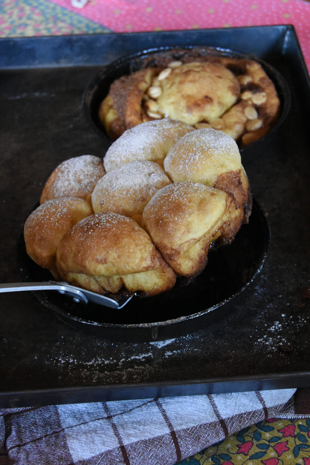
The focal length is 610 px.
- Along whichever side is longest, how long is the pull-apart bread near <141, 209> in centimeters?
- ~18.1 centimeters
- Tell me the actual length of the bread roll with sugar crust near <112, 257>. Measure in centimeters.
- ~8.9 centimeters
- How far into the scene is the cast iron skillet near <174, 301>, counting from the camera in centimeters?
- ~50.6 centimeters
